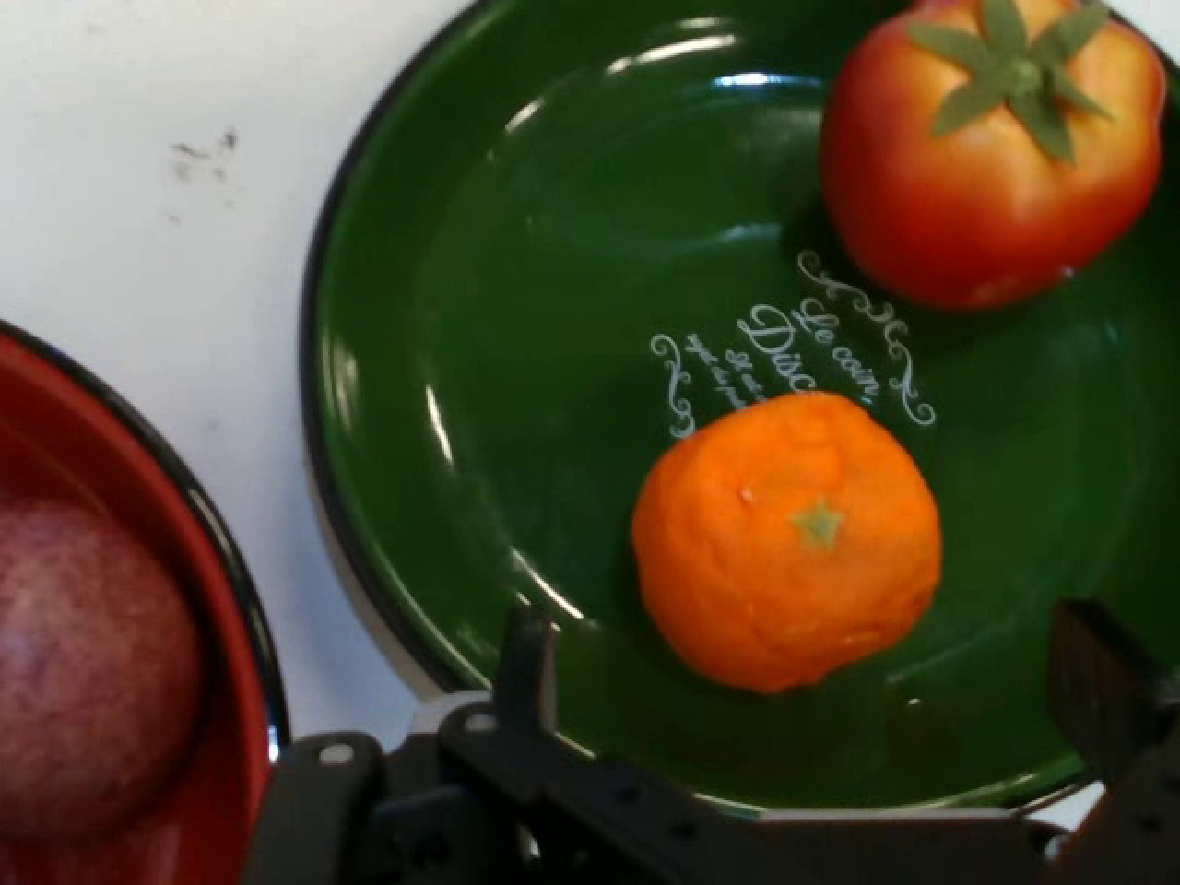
What depth would a depth sensor at the camera report for the tomato, in meters?
0.230 meters.
Ignore everything else; how wide is the mandarin, in meters?
0.062 meters.
I want to know how far the mandarin is from the camera. In meters, please.
0.211 meters.
